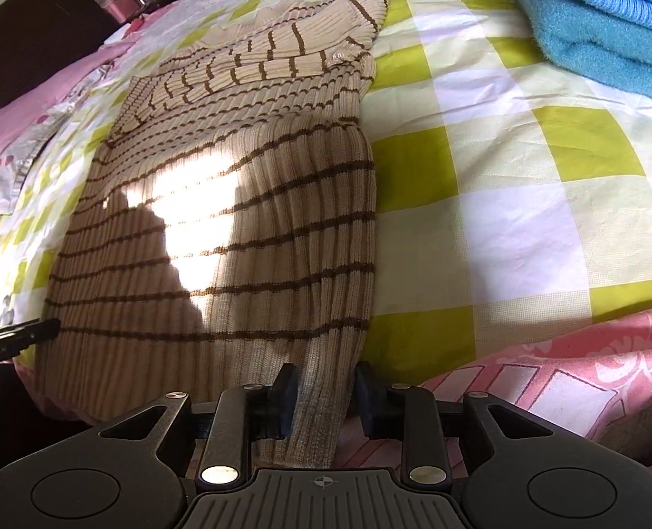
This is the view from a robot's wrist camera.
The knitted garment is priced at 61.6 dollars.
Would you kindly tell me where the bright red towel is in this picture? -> The towel is blue, at the top right
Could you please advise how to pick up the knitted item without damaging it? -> Grip a fold gently, avoid snagging
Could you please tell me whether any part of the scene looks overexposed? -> Yes, a bright patch on the knitwear
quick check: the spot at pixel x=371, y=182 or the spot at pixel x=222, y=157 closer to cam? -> spot at pixel x=371, y=182
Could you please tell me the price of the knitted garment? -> 61.6 dollars
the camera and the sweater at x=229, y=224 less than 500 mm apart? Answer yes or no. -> Yes.
